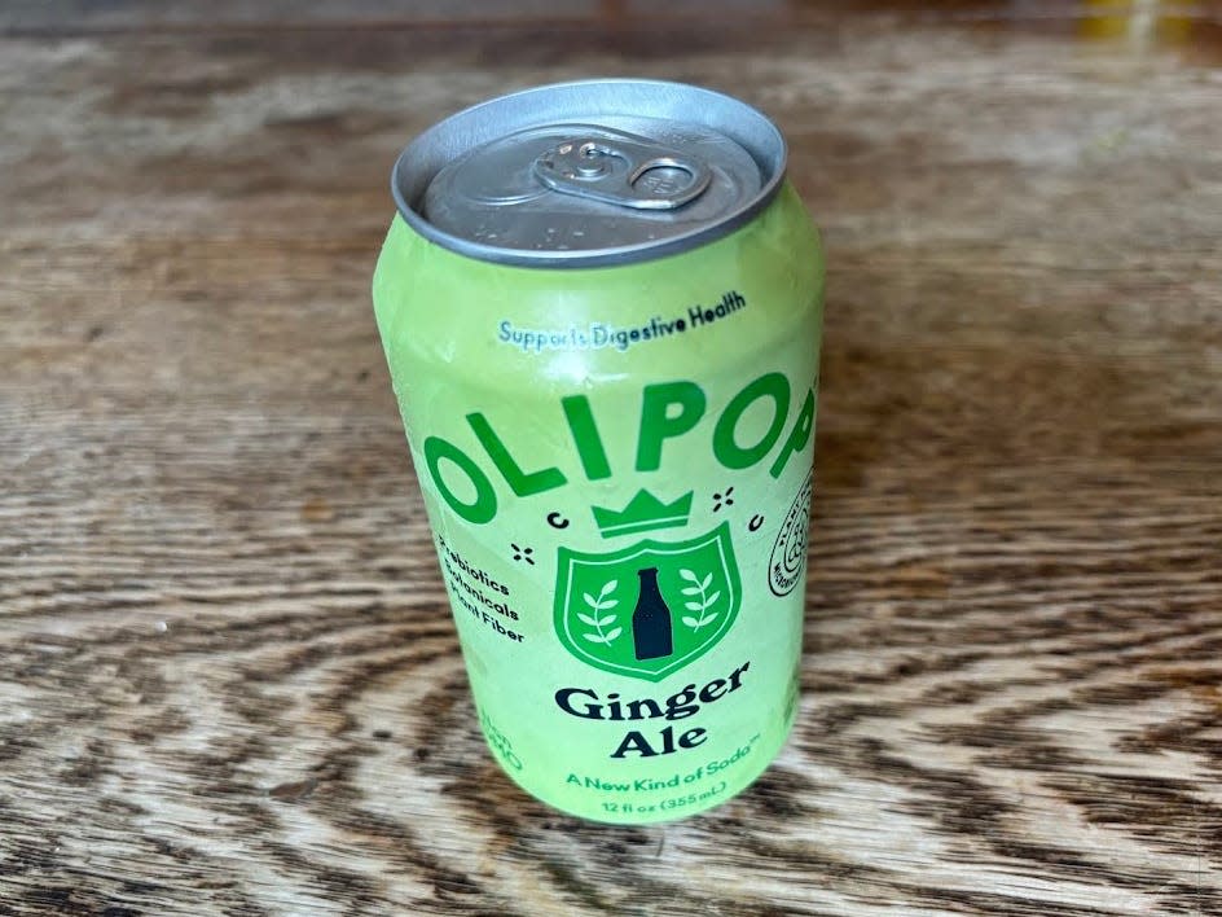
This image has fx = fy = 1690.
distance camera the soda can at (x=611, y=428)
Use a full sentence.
The z-distance from the camera to the soda can at (x=611, y=428) is 22.7 cm.
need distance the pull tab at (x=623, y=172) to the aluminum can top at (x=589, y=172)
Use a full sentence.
Taking depth into account, the pull tab at (x=623, y=172) and the aluminum can top at (x=589, y=172) are 0.5 cm apart.
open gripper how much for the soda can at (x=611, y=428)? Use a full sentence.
The soda can at (x=611, y=428) measures 5.7 cm across.
